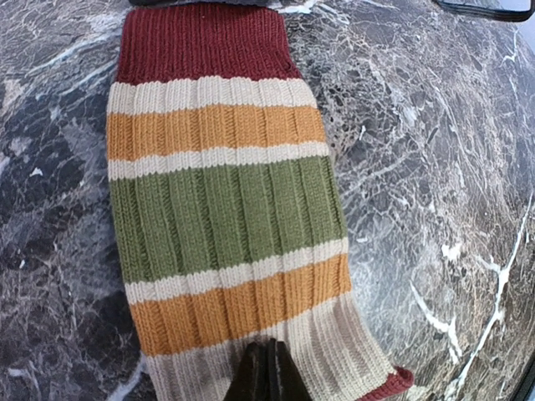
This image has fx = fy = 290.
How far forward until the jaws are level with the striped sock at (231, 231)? 22 millimeters.
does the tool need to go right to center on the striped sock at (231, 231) Nope.
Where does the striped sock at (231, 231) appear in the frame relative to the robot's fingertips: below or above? Above.
